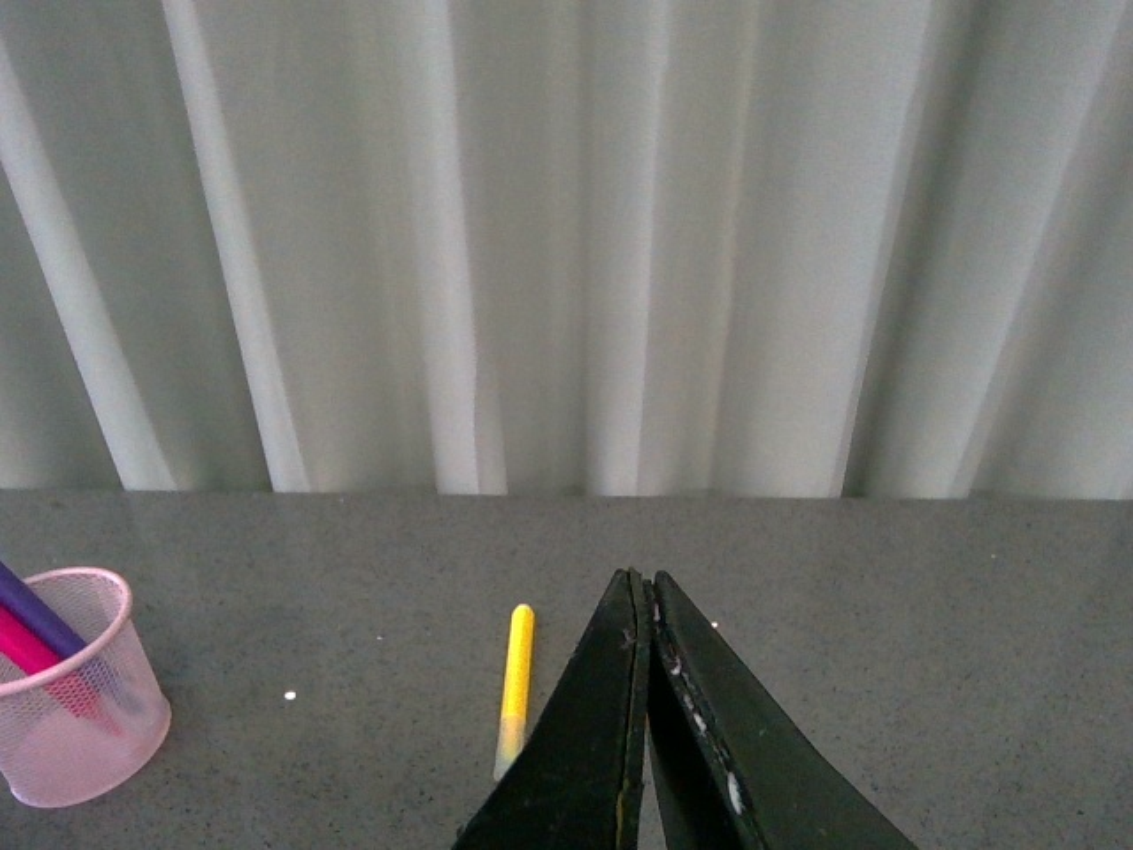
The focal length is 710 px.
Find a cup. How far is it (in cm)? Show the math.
Location: (84, 721)
Edge pixels: (85, 567), (85, 799)
Size in the image = 799 - 567 = 232 px
Actual size ~ 12.5 cm
Distance from the camera = focal length * actual size / size in the image = 710 * 12.5 / 232 = 38.3 cm
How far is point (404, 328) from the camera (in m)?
0.624
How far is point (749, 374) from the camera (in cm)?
62.2
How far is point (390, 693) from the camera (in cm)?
44.9
